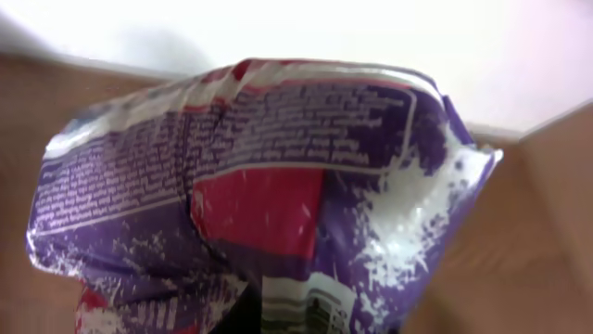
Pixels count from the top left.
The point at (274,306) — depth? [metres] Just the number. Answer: 0.061
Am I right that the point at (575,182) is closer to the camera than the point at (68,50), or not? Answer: No
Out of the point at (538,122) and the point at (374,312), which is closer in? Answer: point at (374,312)
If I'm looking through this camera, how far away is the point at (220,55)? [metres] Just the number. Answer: 0.478
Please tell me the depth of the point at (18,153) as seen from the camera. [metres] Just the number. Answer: 0.393
